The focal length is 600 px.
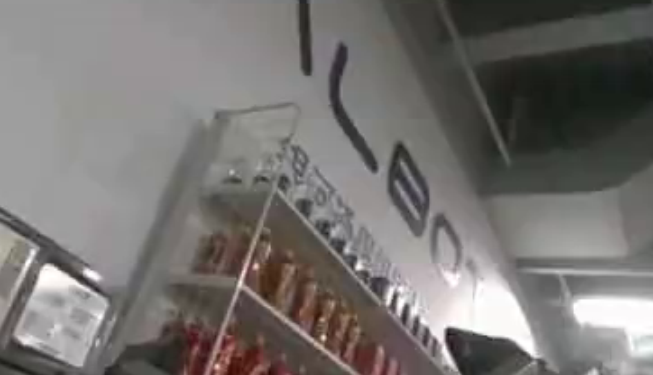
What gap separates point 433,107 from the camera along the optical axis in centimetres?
398.3

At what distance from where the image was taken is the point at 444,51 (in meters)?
4.050

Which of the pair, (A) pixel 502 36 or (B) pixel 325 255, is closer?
(B) pixel 325 255

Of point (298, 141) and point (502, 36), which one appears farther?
point (502, 36)

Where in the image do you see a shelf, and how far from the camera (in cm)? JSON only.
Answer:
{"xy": [285, 292], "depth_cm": 201.0}

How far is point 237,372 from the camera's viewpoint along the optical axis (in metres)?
1.811

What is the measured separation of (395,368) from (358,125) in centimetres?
121.2

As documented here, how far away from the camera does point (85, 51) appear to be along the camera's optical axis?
170.8cm

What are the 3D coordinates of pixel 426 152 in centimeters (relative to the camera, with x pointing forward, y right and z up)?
(382.7, 62.5, 21.9)

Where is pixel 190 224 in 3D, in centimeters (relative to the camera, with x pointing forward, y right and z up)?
(194.7, -45.1, -12.2)

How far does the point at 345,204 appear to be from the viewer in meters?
2.935

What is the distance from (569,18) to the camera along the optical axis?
3.487 metres

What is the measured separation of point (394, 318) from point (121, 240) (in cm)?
124.7

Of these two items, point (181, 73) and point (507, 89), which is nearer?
point (181, 73)

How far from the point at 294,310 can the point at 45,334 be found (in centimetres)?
146.4

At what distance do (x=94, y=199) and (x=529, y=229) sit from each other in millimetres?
3896

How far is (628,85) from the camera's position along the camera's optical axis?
4.294 m

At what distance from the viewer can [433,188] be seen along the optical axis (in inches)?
154.23
